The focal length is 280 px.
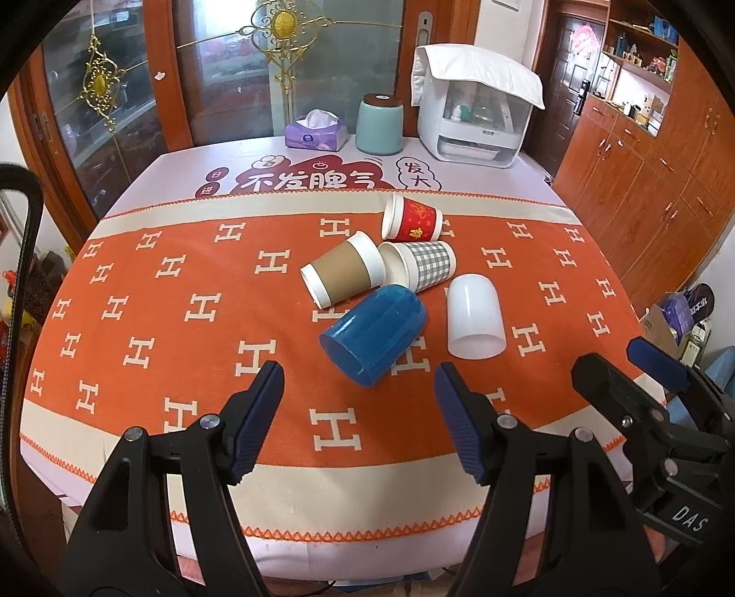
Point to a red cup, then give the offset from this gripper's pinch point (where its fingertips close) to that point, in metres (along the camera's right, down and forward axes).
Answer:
(412, 219), offset (0.075, -0.135, 0.263)

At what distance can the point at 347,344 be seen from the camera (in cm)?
25.9

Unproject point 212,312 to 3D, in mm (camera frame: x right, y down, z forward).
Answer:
(-197, 30, 338)

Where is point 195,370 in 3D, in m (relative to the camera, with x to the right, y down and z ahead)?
(-0.197, 0.097, 0.286)

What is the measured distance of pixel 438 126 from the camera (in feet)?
1.83

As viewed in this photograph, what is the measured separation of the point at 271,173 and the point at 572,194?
2425 mm

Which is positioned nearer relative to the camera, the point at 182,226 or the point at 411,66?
the point at 182,226

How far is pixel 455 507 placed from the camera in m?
0.21

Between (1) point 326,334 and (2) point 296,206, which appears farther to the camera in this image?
(2) point 296,206

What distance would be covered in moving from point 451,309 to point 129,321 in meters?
0.45

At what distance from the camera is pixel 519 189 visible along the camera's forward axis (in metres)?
0.60

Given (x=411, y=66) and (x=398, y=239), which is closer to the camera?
(x=398, y=239)

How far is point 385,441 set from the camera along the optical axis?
25.9 centimetres

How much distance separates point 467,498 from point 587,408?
0.714ft

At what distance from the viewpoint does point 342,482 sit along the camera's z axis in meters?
0.23

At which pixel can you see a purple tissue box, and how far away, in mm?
(316, 132), 600 mm

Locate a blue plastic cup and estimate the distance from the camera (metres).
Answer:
(375, 334), 0.275 metres

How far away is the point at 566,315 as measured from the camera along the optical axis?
367 mm

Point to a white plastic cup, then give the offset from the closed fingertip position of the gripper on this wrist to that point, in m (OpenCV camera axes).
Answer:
(476, 316), offset (0.127, -0.005, 0.162)

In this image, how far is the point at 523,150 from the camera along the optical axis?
290.7 cm

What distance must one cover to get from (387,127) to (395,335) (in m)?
0.51

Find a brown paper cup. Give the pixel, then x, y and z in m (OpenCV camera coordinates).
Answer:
(343, 274), at (-0.019, -0.017, 0.321)

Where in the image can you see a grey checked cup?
(421, 265)
